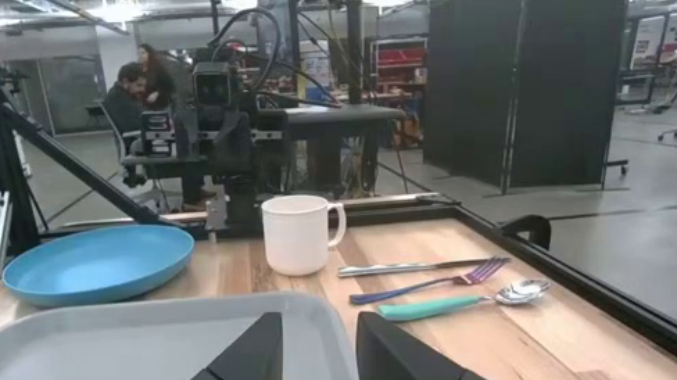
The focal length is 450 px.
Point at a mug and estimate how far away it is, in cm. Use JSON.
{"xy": [294, 214], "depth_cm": 56.0}
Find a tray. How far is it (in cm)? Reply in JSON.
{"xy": [82, 364], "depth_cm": 43.3}
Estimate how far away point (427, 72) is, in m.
4.688
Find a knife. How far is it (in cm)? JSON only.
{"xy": [350, 271], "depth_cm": 58.9}
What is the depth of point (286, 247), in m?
0.585
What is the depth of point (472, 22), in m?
4.029
